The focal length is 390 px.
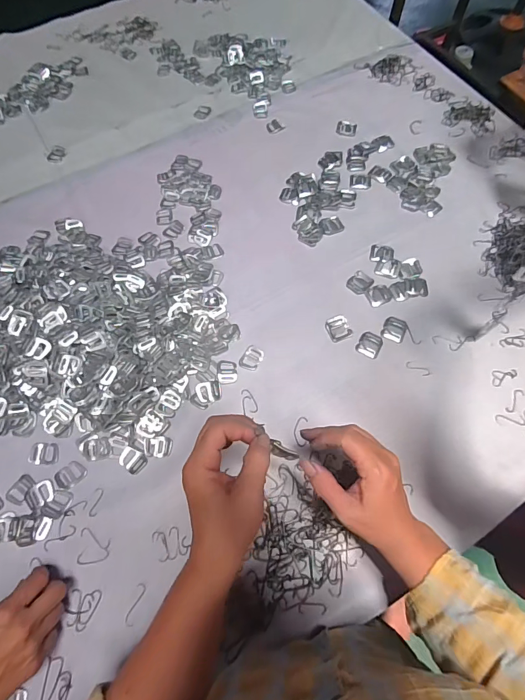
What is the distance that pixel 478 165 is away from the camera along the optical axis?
2.205 ft

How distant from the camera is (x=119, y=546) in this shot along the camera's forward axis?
447 millimetres

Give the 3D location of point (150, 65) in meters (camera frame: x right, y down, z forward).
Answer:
(-0.223, -0.567, 0.781)

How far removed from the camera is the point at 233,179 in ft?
2.184

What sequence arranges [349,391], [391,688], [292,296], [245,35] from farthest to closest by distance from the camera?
[245,35], [292,296], [349,391], [391,688]

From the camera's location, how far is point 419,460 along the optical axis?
47.8cm

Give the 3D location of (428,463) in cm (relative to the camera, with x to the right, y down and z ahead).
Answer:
(20.1, 13.7, 47.5)

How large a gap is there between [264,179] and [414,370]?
1.310ft

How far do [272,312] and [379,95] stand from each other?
507 millimetres

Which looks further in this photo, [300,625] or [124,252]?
[124,252]

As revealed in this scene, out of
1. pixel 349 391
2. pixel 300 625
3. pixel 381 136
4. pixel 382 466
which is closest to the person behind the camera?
pixel 382 466

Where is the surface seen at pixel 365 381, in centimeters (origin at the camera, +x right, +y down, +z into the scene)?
(13.7, 4.2, 52.1)

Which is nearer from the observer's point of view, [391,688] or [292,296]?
[391,688]

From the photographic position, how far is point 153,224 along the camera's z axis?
62.9 centimetres

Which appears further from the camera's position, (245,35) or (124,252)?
(245,35)

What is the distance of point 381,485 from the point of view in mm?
330

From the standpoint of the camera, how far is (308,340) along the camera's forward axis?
54.6 cm

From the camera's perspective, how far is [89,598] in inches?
16.77

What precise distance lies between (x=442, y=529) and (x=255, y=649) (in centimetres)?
24.0

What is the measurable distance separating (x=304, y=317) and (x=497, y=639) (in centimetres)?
39.2

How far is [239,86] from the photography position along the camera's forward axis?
29.60 inches

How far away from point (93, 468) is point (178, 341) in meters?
0.187

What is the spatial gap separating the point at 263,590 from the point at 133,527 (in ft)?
0.534
